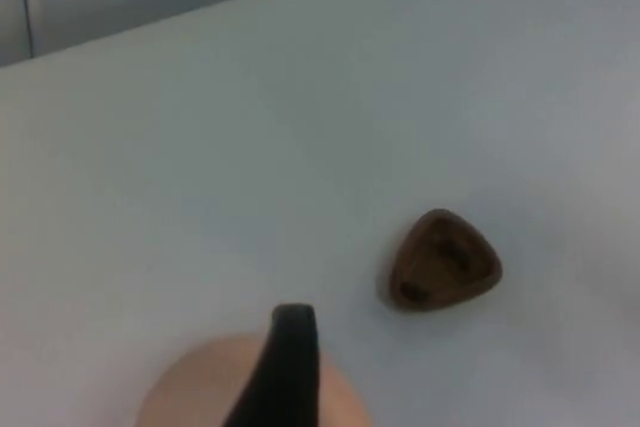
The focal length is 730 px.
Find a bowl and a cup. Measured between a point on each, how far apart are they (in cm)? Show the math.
Bowl: pixel (199, 392), depth ≈ 47.1 cm
Cup: pixel (444, 259), depth ≈ 58.8 cm
Difference across the image ≈ 19.7 cm
Depth difference = 58.8 - 47.1 = 11.7 cm
Straight-line distance = √(difference across the image² + depth difference²) = √(19.7² + 11.7²) = 22.9 cm
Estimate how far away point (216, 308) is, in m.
0.540
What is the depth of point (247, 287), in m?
0.555
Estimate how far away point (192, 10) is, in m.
0.775
